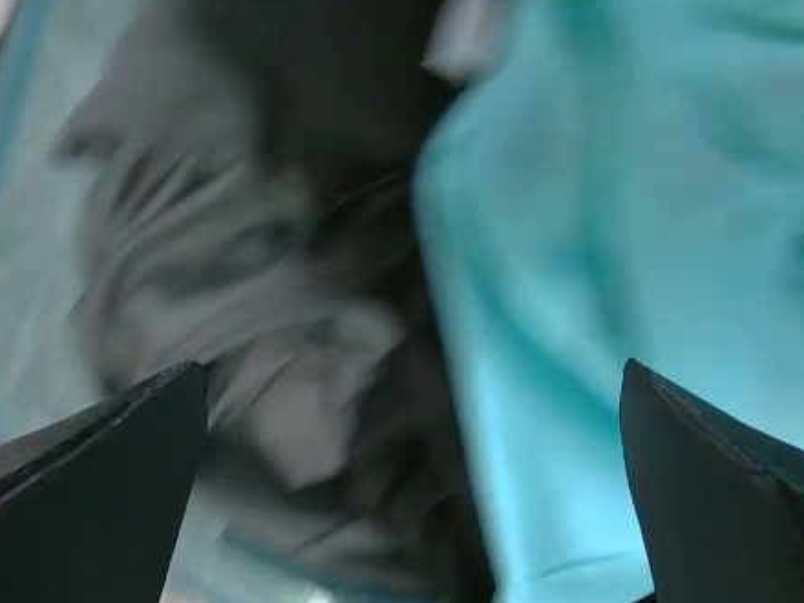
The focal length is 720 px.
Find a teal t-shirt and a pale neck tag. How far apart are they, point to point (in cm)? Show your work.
Teal t-shirt: at (695, 190), depth ≈ 19.6 cm
Pale neck tag: at (466, 8), depth ≈ 18.7 cm
Difference in the image plane ≈ 7.8 cm
Depth difference = 19.6 - 18.7 = 0.9 cm
Straight-line distance = sqrt(difference in the image plane^2 + depth difference^2) = sqrt(7.8^2 + 0.9^2) = 7.9 cm
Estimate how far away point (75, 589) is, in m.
0.10
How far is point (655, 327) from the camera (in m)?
0.20
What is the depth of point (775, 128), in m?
0.20
